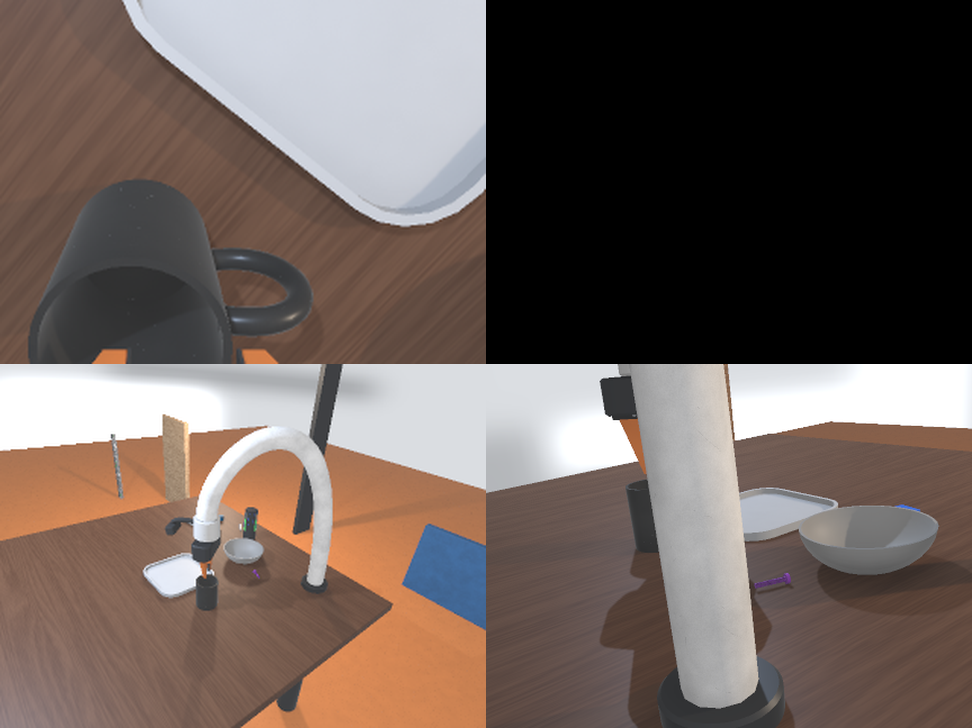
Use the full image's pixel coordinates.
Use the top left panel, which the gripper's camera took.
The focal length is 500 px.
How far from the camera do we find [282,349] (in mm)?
274

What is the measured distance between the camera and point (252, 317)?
0.178 metres

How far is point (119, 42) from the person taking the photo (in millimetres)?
215

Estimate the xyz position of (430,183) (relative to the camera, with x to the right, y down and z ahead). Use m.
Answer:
(0.088, 0.000, 0.256)

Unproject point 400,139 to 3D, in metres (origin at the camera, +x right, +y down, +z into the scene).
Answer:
(0.072, -0.020, 0.247)

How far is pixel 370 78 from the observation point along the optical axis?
0.236 m

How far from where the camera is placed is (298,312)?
18.6 centimetres

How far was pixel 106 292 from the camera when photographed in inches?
9.60

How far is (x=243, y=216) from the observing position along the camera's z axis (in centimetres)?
24.9

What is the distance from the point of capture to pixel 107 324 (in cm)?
22.3
